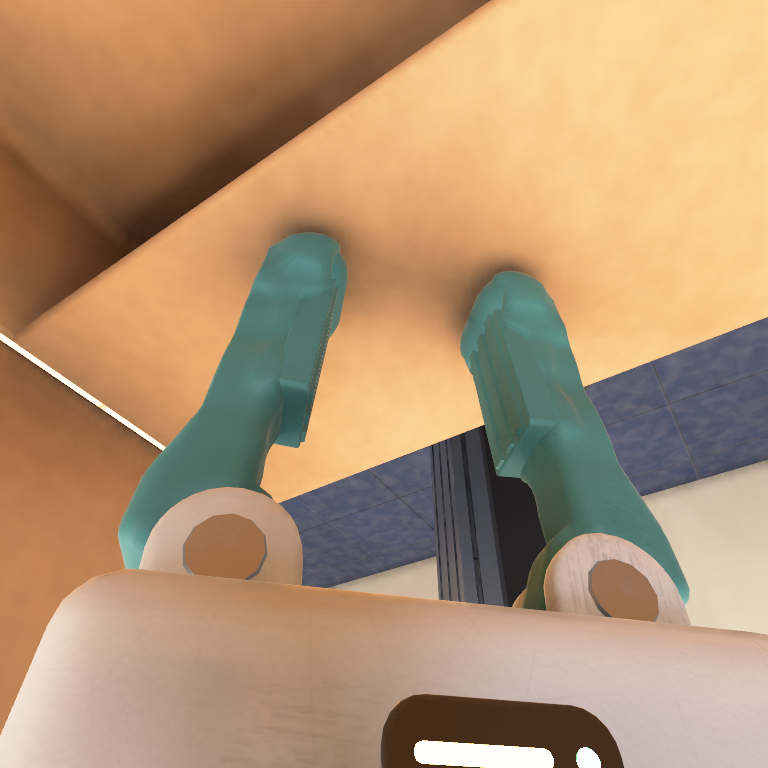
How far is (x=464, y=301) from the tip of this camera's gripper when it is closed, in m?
0.014

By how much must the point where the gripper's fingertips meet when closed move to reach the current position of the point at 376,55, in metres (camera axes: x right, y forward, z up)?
(-0.007, 0.023, 0.067)

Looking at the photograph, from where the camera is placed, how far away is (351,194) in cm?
10.8

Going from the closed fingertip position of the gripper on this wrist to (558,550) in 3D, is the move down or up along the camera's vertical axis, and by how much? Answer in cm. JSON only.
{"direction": "down", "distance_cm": 4.2}

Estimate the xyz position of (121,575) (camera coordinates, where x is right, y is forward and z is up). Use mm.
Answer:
(-22, 47, -16)

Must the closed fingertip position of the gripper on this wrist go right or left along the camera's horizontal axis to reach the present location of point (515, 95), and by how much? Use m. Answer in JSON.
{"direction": "right", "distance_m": 0.017}

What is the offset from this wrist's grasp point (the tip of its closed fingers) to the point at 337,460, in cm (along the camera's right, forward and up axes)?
(-1.9, 4.6, -4.1)

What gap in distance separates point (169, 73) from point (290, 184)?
0.073 m

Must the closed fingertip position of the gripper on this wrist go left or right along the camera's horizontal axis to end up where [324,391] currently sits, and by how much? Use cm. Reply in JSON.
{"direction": "left", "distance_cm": 2.0}

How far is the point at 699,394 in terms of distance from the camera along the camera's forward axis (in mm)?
1454

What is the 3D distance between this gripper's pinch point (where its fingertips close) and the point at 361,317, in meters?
0.013

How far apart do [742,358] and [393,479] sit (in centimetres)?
98.9

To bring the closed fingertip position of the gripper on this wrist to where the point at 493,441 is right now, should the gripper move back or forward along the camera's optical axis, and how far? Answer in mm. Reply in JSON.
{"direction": "back", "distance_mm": 18}

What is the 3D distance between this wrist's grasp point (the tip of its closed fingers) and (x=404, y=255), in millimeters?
10

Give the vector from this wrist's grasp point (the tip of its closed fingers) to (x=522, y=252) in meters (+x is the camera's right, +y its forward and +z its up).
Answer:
(0.024, -0.005, 0.009)

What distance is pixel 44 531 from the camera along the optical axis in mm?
130

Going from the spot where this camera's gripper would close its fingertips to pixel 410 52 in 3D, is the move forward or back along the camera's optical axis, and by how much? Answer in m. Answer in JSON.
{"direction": "forward", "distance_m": 0.023}

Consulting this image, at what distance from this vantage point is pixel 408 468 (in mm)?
1694

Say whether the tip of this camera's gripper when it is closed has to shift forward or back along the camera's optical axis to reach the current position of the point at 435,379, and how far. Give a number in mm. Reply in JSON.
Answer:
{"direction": "forward", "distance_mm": 21}
